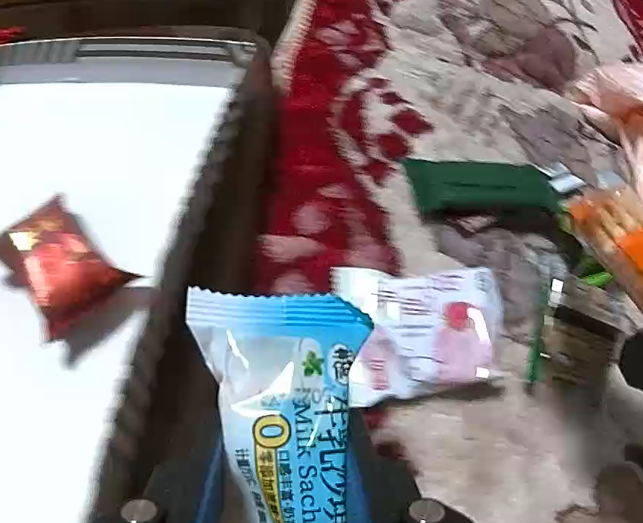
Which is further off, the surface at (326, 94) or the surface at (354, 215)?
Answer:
surface at (326, 94)
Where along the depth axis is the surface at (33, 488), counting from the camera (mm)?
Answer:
139
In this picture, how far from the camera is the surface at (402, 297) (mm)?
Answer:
205
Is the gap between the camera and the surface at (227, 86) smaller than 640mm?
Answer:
yes
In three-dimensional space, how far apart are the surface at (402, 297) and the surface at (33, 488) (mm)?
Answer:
176
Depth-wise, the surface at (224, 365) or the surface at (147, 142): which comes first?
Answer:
surface at (224, 365)
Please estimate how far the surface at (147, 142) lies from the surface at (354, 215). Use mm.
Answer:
129
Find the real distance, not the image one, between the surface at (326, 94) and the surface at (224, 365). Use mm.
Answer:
282
